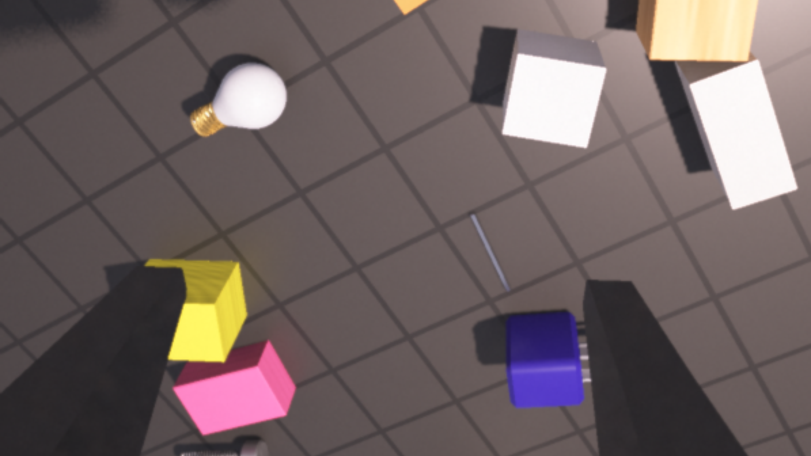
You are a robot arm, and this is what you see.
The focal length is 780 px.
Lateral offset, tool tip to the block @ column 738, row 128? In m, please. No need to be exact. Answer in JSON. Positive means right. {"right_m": 0.11}
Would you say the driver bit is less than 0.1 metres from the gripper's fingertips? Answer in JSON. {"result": false}
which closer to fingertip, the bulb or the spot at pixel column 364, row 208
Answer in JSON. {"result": "bulb"}
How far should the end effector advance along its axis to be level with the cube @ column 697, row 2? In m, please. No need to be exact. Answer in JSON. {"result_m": 0.16}
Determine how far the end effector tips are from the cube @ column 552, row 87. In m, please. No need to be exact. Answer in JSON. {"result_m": 0.17}
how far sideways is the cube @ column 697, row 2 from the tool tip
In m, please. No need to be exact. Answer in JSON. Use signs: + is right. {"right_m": 0.09}
